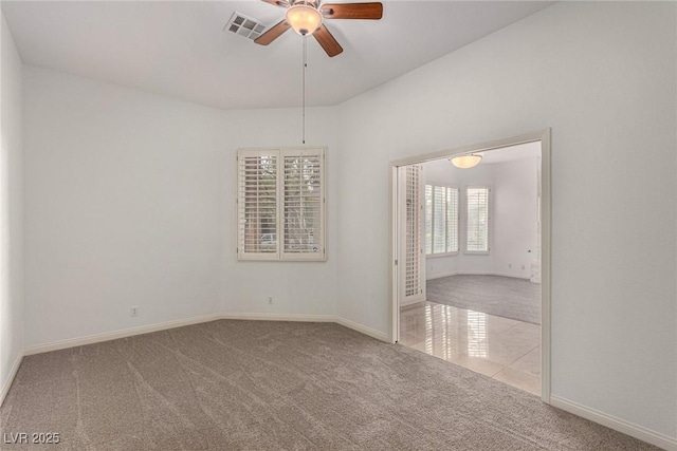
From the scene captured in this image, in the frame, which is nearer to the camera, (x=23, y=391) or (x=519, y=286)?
(x=23, y=391)

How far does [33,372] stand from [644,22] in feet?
18.8

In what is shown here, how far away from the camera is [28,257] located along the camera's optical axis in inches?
141

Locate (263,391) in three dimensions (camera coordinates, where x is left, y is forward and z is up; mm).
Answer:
(634, 2816, -1413)

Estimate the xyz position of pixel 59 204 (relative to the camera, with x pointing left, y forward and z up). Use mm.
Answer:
(3179, 3775, 241)

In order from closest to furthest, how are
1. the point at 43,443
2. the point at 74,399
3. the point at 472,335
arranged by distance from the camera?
the point at 43,443 → the point at 74,399 → the point at 472,335

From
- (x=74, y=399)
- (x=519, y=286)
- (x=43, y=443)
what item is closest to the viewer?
(x=43, y=443)

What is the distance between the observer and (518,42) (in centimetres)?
283

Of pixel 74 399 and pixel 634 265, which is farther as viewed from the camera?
pixel 74 399

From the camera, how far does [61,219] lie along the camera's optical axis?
12.4 feet

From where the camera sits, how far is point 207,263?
16.0ft

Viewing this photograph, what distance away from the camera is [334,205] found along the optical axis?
487 cm

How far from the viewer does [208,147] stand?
487 centimetres

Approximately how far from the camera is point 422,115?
11.9ft

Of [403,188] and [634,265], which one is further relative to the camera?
[403,188]

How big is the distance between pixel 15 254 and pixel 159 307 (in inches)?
65.2

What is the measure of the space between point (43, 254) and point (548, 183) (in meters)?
5.11

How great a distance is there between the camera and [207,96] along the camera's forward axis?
448 centimetres

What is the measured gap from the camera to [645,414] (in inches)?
86.0

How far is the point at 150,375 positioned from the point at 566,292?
3.67 m

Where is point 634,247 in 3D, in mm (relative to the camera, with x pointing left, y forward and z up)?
(-1999, 2238, -150)

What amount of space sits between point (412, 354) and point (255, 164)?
3353mm

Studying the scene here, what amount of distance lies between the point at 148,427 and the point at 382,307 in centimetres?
265
